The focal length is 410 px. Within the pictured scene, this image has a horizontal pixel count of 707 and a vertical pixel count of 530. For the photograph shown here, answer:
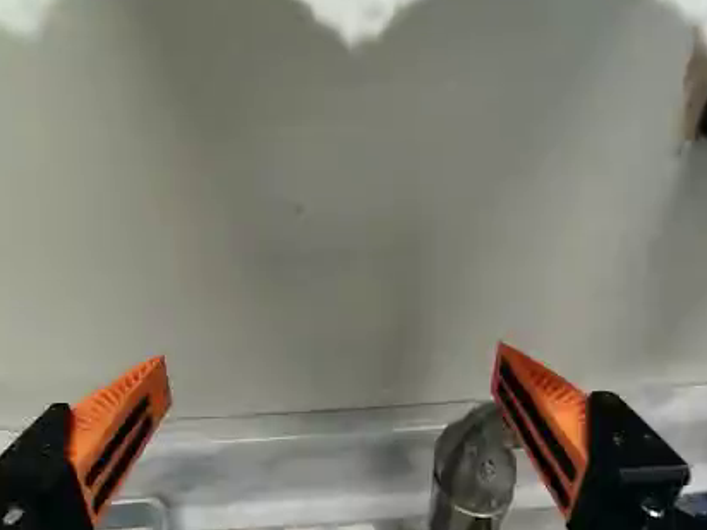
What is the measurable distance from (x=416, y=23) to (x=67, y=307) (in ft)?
0.959

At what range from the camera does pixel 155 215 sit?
252 mm

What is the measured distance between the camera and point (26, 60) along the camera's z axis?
198 mm

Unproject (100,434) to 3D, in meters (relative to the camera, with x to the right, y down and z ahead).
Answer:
(-0.080, 0.054, 0.123)

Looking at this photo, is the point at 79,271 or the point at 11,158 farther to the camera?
the point at 79,271

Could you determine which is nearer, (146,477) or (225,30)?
(225,30)

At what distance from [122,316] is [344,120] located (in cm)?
21.2

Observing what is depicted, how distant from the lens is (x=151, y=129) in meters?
0.223

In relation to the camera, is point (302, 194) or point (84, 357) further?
point (84, 357)

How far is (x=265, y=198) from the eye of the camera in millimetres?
254

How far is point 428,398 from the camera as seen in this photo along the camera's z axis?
0.379 meters

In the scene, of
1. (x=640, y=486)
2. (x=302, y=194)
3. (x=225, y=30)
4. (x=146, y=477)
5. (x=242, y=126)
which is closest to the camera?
(x=640, y=486)

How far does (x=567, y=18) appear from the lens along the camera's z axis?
0.221 meters

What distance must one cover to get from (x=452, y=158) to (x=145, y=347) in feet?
0.862

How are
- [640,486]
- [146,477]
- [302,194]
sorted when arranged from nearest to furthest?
1. [640,486]
2. [302,194]
3. [146,477]

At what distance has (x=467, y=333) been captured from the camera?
33.7 centimetres

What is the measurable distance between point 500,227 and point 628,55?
11.6 centimetres

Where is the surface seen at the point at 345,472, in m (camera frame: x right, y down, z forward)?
(-0.008, 0.194, 0.382)

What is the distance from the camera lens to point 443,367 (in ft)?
1.173

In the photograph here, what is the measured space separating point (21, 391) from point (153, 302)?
0.514 ft

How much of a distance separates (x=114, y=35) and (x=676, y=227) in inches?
14.68

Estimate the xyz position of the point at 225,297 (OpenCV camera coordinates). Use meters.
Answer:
(-0.093, 0.024, 0.292)

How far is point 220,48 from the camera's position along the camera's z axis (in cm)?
20.7
